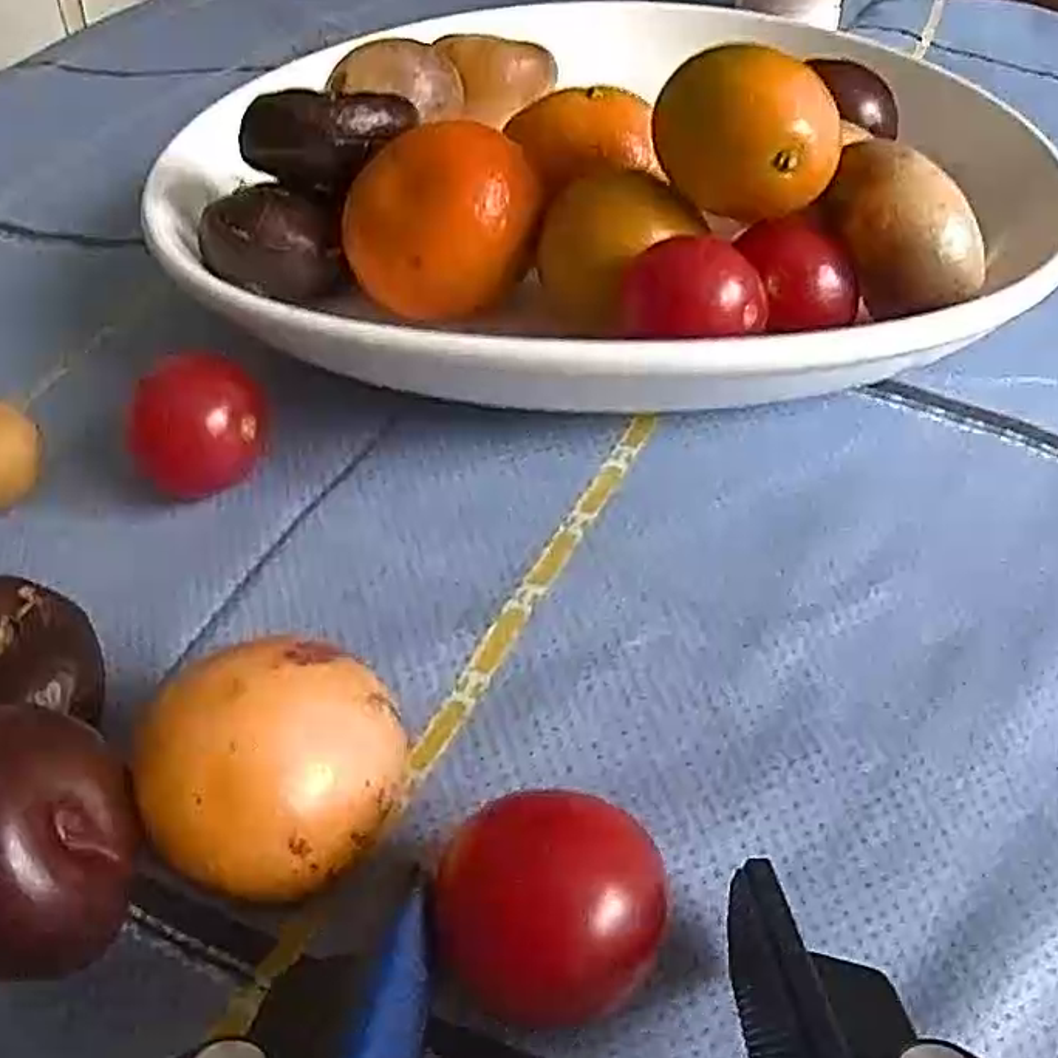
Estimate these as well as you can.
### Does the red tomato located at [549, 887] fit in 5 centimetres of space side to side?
Yes

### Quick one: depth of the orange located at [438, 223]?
18 centimetres

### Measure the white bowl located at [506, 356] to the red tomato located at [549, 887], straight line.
9 centimetres

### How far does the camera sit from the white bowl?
16 centimetres

